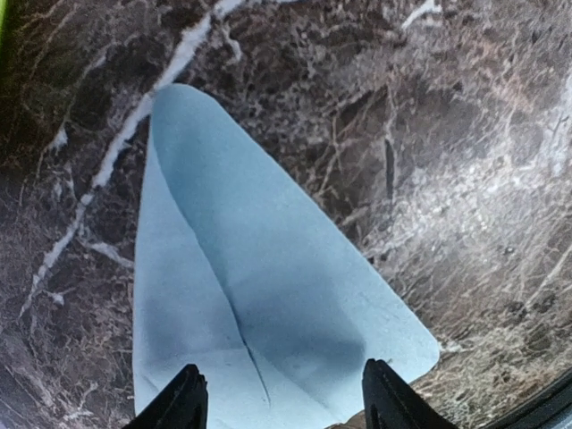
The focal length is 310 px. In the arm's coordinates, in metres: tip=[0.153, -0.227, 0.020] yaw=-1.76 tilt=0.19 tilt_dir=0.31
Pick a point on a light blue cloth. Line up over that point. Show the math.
Light blue cloth: at (255, 292)
Where the gripper would land: (288, 357)
Error right in the picture ≈ -0.011 m
Error up in the picture ≈ 0.026 m
Picture right, in the arm's axes = (cos(yaw), sin(yaw)) = (cos(-1.76), sin(-1.76)) = (-0.188, -0.982)
Picture up, in the arm's axes = (-sin(yaw), cos(yaw)) = (0.982, -0.188)
Move = error right × picture right + error up × picture up = -0.011 × (-0.188, -0.982) + 0.026 × (0.982, -0.188) = (0.028, 0.006) m
Goal = tip + move = (0.153, -0.227) + (0.028, 0.006) = (0.181, -0.221) m
Length of the move = √(0.028² + 0.006²) = 0.029 m
Already lined up (within 0.02 m)? 0.029 ≥ 0.02, so no
